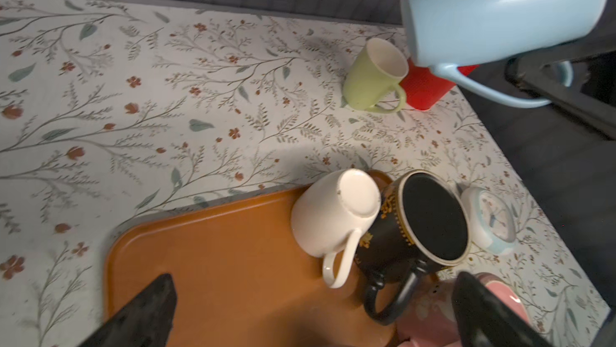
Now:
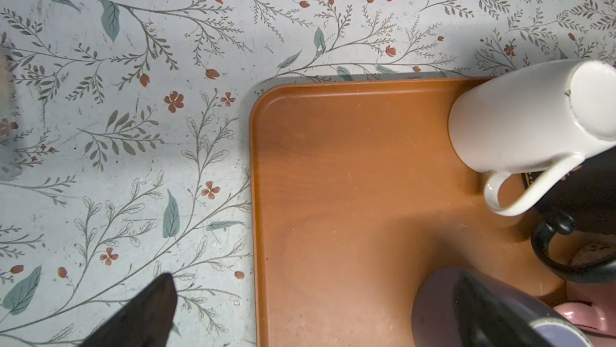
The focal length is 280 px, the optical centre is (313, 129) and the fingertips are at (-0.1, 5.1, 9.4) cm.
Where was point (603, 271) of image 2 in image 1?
[396, 308]
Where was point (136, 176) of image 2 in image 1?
out of view
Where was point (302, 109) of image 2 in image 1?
[161, 242]
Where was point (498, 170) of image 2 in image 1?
[327, 252]
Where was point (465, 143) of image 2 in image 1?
[303, 237]
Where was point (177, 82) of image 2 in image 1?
[17, 246]
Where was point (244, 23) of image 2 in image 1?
[100, 175]
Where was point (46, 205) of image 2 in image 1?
out of view
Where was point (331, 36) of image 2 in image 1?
[187, 173]
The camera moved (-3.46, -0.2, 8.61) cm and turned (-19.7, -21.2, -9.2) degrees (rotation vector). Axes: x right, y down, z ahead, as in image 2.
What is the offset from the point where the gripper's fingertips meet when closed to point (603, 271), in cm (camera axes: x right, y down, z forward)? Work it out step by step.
In image 1: (396, 308)
Lens distortion: small
Without the rotation = (396, 308) rotated by (19.7, 21.2, 9.2) degrees = (478, 229)
Parallax in x = 478 - 603 = -125 px
Pixels from centre = 478 - 313 = 165 px
Depth = (focal length · move right - pixels from centre · move ahead) / parallax = (280 · (-3.46) - 165 · 8.61) / (-125) = (-968.8 - 1420.65) / (-125) = -2389.45 / (-125) = 19.1 cm
Right of the camera ≈ 19.9 cm
Down from the camera ≈ 9.1 cm
From the fingertips = (right, down, depth) - fingertips = (19.9, 9.1, 19.1) - (-0.1, 5.1, 9.4) = (20.0, 4.0, 9.7) cm
Would the fingertips close on that exact spot? no
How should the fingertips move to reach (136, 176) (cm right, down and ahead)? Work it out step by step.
In image 1: out of view, so can't triangulate
Estimated depth ≈ 23.1 cm
Right of the camera ≈ -14.7 cm
Down from the camera ≈ 3.7 cm
From the fingertips = (right, down, depth) - fingertips = (-14.7, 3.7, 23.1) - (-0.1, 5.1, 9.4) = (-14.6, -1.4, 13.7) cm
Would the fingertips close on that exact spot? no
